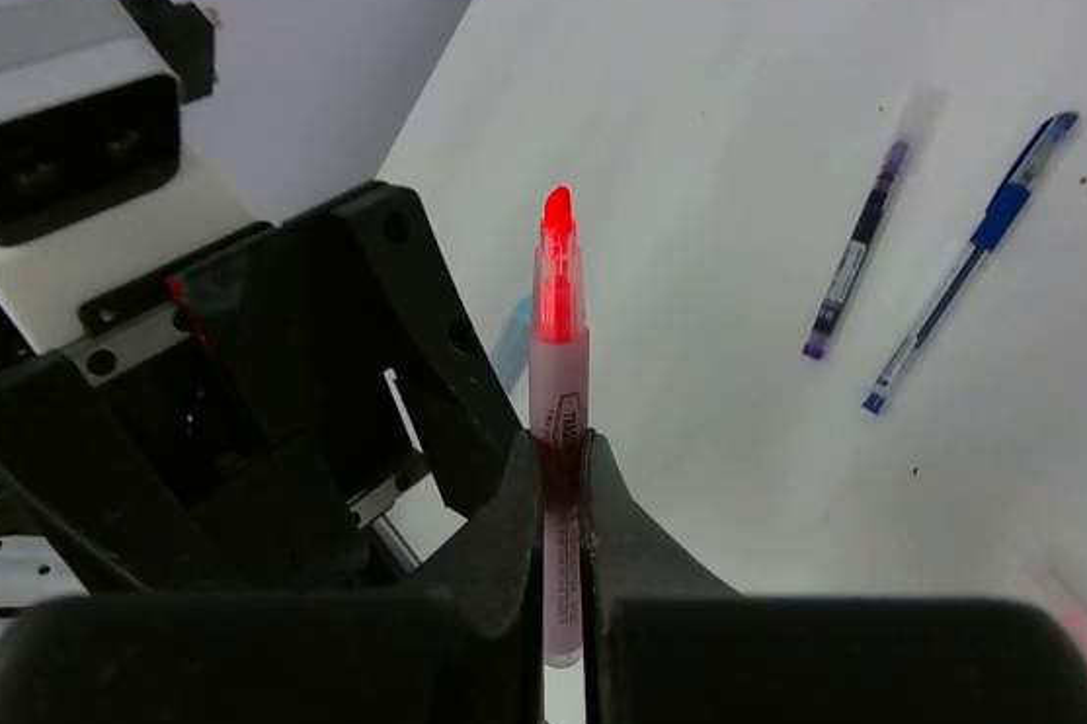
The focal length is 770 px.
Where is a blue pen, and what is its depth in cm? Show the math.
Location: (1019, 180)
Edge pixels: (875, 412), (1064, 113)
Apparent size = √((1064 - 875)² + (412 - 113)²) = 354 px
True size ≈ 14.8 cm
Distance from the camera = focal length × true size / apparent size = 770 × 14.8 / 354 = 32.2 cm
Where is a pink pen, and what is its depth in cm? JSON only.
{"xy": [561, 326], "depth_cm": 13.0}
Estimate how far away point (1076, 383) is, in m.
0.29
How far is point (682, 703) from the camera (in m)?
0.03
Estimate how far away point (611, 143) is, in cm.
50.2
